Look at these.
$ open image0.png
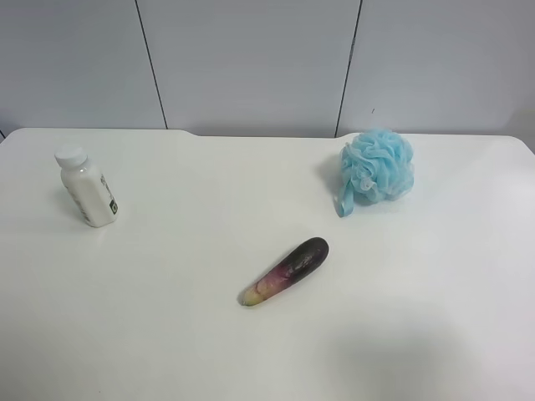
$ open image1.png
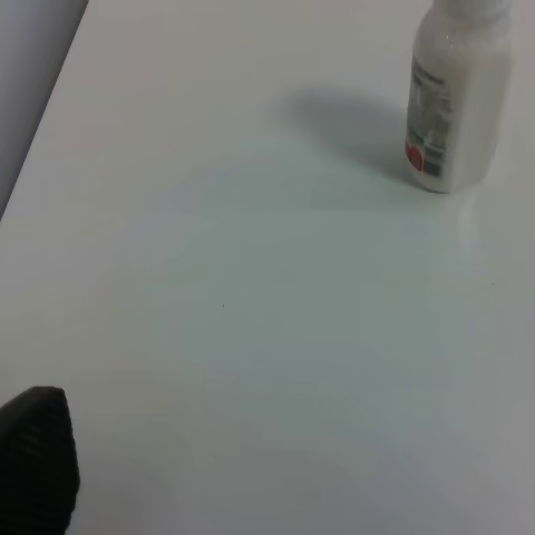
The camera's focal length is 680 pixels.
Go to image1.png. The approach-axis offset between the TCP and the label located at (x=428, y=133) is 30.3 cm.
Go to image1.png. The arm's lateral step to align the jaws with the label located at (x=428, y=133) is 6.8 cm right.
